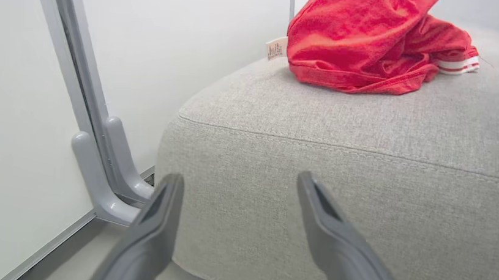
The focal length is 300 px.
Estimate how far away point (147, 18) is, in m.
0.648
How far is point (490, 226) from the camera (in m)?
0.221
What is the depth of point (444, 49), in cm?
32.4
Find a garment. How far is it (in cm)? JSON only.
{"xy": [369, 47], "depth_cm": 30.2}
